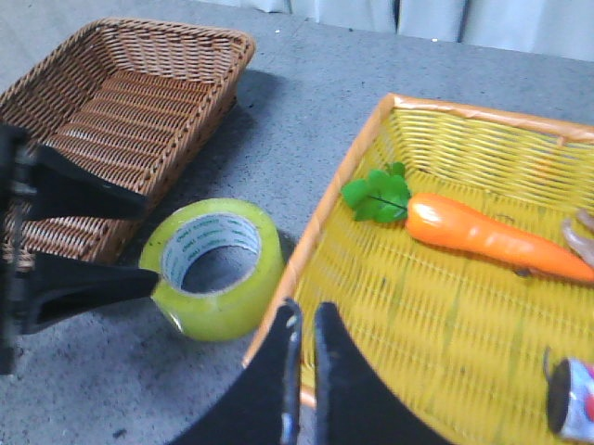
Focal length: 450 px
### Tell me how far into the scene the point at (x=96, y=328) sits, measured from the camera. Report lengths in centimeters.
37.7

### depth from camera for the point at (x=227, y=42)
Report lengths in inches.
20.3

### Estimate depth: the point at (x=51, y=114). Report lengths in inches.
20.7

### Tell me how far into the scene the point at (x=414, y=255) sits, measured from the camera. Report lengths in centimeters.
37.8

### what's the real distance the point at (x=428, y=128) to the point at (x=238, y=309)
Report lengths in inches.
9.1

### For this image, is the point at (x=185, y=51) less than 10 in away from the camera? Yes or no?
No

